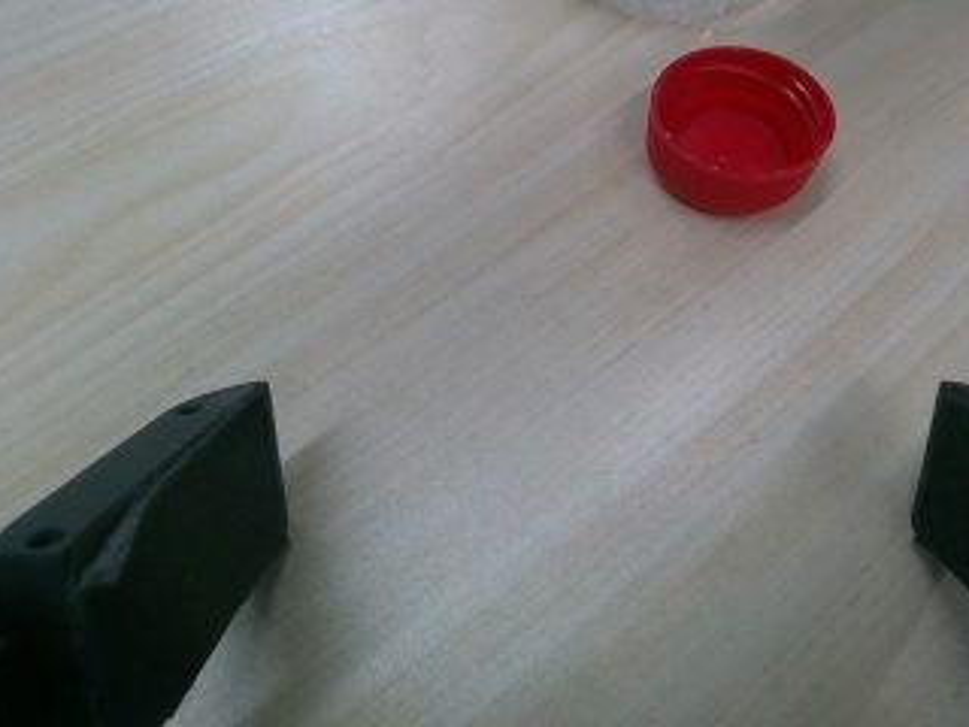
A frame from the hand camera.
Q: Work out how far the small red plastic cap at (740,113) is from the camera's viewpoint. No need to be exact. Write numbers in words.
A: Five inches
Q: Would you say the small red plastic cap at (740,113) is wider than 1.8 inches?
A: No
